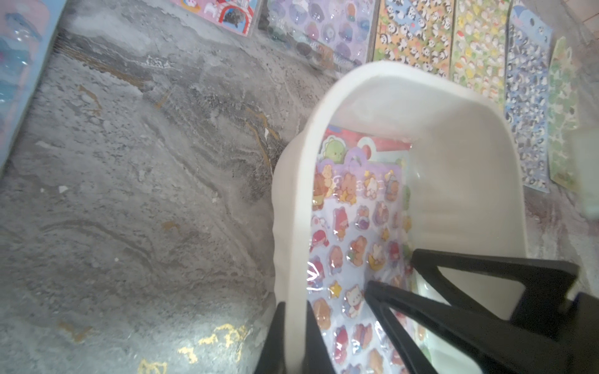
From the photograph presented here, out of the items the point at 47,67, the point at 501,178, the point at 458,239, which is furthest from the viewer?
the point at 458,239

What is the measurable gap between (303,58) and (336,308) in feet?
0.538

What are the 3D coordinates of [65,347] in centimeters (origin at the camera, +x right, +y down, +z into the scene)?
(-11.0, 7.0, 10.1)

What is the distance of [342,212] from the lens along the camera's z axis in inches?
5.43

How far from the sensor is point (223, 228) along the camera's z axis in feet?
0.426

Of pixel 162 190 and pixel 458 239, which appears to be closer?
pixel 162 190

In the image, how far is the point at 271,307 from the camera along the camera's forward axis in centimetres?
13.7

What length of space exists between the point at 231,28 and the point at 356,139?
10.8cm

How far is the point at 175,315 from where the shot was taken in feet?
0.386

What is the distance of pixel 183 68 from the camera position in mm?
127

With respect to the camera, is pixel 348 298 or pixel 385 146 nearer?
pixel 348 298

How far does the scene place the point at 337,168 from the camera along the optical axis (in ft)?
0.460

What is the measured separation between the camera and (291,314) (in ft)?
0.226

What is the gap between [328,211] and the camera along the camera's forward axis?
0.135 meters

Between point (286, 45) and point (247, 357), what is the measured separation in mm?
198

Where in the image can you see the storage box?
[388,74]

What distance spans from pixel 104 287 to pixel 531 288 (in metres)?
0.226

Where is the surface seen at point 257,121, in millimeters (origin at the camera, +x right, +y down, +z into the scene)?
(-25, -44, 141)
